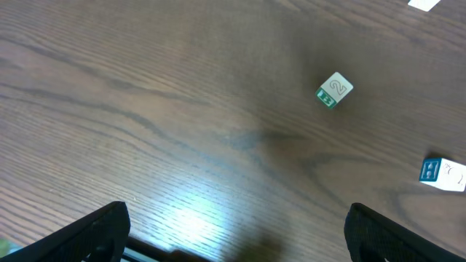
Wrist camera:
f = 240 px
[request] how far in front of the tool tip is the blue-sided block, along the approach
Answer in millimetres.
[reply] 170mm.
[request] can u tell if the blue-sided block is left or right of gripper
[reply] Right.
